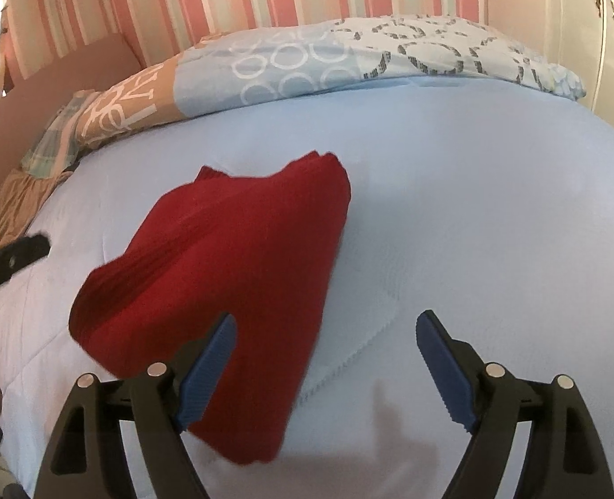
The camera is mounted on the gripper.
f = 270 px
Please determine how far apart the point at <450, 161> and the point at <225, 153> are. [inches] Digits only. 14.7
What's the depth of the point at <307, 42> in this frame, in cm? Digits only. 54.7
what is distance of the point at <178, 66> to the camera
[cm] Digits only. 61.7
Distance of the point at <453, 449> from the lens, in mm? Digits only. 133
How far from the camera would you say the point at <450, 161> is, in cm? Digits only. 33.0
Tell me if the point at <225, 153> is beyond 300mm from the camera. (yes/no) Yes.
